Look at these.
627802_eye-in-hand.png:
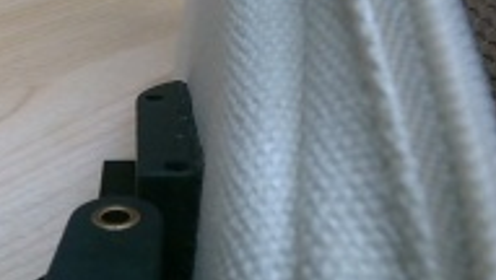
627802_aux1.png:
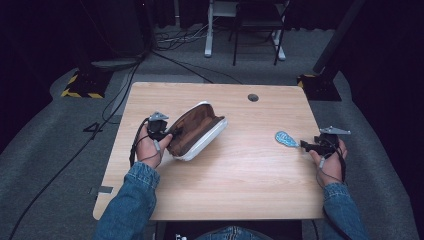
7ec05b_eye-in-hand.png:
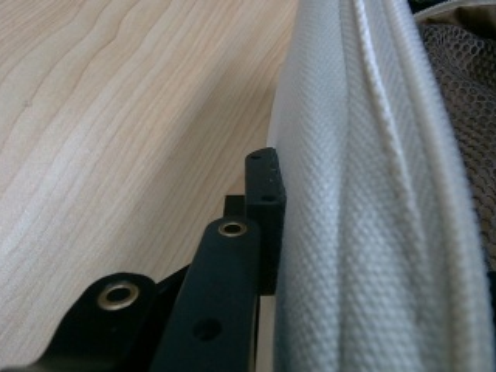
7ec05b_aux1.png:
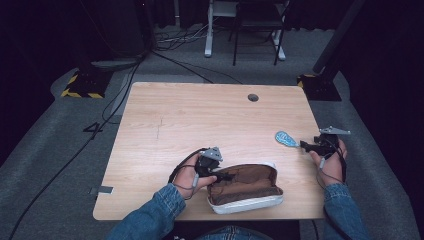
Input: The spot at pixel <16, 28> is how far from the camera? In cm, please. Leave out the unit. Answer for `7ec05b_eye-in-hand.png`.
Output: 19.3
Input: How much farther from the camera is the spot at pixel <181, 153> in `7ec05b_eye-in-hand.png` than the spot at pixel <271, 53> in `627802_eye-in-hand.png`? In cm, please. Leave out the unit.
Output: 9.3
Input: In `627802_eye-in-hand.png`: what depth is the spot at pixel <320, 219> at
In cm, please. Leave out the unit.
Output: 7.0
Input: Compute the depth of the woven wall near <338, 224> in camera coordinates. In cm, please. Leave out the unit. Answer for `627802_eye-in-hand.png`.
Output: 7.0
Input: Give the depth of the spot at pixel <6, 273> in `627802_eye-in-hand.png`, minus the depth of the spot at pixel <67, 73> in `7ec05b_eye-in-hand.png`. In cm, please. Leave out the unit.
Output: -2.6
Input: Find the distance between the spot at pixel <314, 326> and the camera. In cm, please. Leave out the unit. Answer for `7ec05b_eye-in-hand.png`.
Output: 6.3
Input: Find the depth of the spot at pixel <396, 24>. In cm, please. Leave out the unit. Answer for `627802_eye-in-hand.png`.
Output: 8.0
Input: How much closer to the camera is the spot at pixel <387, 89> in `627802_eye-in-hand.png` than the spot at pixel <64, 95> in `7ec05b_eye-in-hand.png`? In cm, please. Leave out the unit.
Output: 10.3
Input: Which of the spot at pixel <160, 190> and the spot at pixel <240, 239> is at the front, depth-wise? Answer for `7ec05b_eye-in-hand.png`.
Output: spot at pixel <240, 239>
